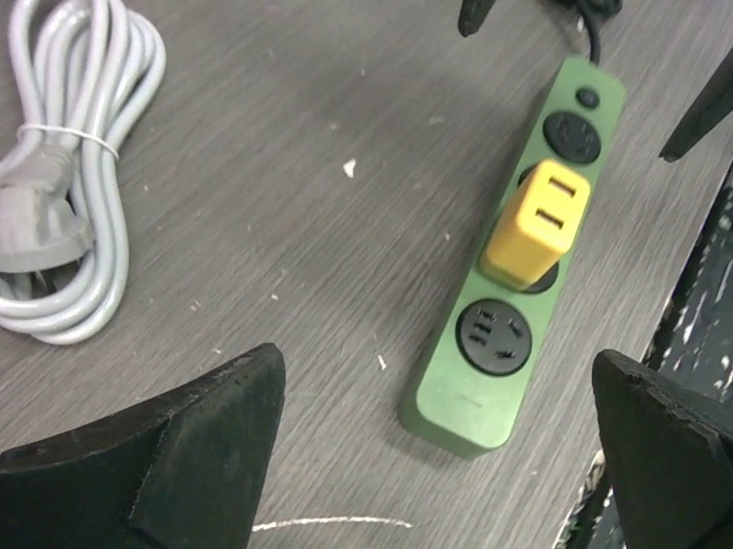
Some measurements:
**Question:** Is the yellow plug at pixel (542, 217) located left of the jaws in this frame? True or false?
**Answer:** false

**Question:** Which direction on screen, down or up, brings the yellow plug at pixel (542, 217) to the socket at pixel (462, 403)?
**Answer:** down

